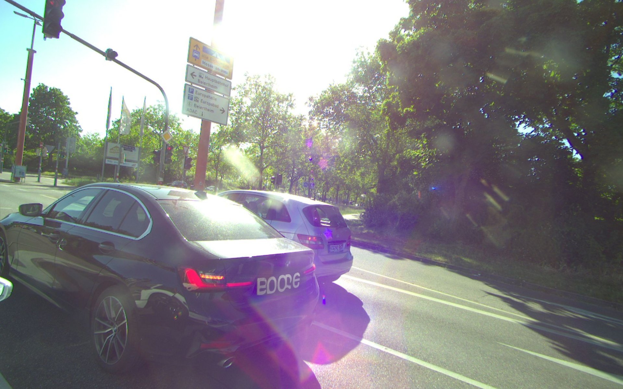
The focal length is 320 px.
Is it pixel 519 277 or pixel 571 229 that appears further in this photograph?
pixel 571 229

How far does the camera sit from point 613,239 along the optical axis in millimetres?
10575

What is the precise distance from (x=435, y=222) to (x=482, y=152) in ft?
14.8

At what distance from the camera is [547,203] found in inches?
516

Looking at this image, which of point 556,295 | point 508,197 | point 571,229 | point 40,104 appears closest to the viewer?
point 556,295

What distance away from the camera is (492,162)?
11738 millimetres

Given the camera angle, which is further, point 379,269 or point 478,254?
point 478,254

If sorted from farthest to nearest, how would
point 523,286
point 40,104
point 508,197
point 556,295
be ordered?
point 40,104 → point 508,197 → point 523,286 → point 556,295

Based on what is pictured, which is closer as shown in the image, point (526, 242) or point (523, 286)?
point (523, 286)

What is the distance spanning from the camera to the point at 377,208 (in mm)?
18771

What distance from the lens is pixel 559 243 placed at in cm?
1087

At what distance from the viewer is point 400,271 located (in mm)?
8769

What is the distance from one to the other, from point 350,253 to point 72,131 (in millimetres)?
68793

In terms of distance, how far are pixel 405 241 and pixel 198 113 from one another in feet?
33.9

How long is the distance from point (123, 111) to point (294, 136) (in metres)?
20.2

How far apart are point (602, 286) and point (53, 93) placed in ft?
238

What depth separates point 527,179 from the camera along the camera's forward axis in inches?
577

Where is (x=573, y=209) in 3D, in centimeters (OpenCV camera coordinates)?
(1155, 29, 1419)

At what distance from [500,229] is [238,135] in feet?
87.4

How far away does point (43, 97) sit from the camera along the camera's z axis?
53.1m

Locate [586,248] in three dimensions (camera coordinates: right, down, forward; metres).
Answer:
(9.08, 1.46, 10.62)

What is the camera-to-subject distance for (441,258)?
36.7ft

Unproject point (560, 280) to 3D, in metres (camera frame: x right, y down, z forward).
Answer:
(7.52, 2.25, 9.72)
